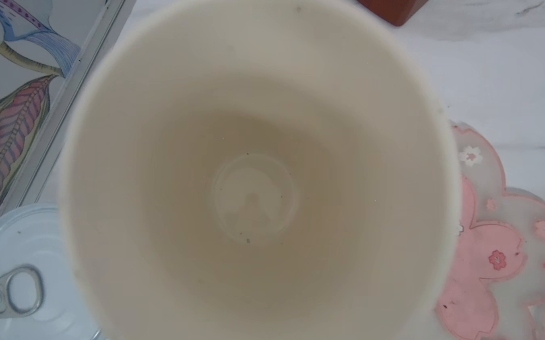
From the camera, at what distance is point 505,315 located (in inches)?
6.82

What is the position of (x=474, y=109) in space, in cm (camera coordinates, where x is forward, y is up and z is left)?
(19.5, 3.8, -13.9)

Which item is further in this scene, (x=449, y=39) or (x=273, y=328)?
(x=449, y=39)

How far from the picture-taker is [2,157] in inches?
8.84

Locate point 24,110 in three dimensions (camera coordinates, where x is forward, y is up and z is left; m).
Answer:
(0.228, 0.048, 0.216)

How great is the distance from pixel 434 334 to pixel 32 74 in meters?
0.36

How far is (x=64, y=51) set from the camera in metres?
0.24

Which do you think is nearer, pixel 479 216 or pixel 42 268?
pixel 42 268

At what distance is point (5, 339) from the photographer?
0.12 metres

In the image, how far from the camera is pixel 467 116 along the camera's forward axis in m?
0.19

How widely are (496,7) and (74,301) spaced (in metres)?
0.32

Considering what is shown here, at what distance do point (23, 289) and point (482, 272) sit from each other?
0.851 feet

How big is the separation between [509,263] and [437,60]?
13.5cm

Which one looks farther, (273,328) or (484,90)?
(484,90)

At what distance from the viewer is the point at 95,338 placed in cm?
12.0

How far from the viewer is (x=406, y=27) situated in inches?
8.04

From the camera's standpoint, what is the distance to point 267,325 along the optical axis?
0.08 m

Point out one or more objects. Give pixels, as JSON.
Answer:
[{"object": "cup", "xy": [255, 199]}]
